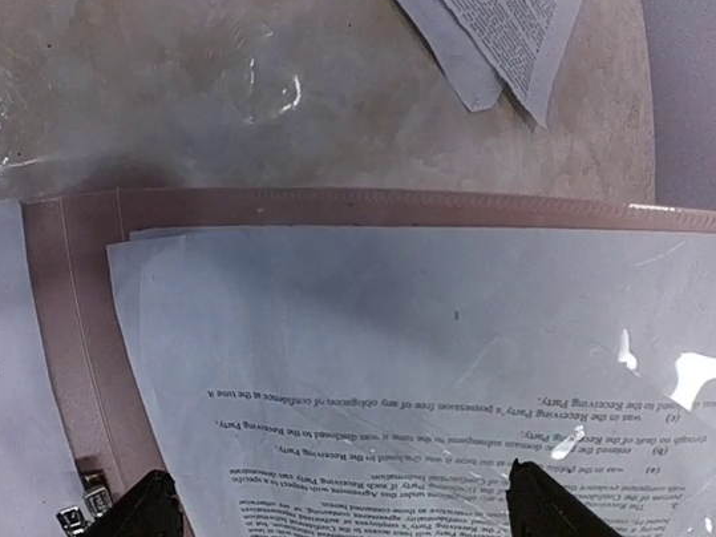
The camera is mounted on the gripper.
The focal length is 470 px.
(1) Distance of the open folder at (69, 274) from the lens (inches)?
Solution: The camera is 5.4 inches from the open folder at (69, 274).
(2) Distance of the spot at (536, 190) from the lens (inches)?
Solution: The camera is 11.7 inches from the spot at (536, 190).
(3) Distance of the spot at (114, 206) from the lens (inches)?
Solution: The camera is 5.7 inches from the spot at (114, 206).
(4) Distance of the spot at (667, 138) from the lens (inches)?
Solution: The camera is 18.2 inches from the spot at (667, 138).
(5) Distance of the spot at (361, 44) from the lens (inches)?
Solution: The camera is 7.6 inches from the spot at (361, 44).
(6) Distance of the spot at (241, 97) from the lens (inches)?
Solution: The camera is 6.5 inches from the spot at (241, 97).
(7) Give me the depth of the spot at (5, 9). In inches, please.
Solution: The camera is 4.2 inches from the spot at (5, 9).
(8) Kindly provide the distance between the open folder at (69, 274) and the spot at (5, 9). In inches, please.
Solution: I'd say 3.7 inches.
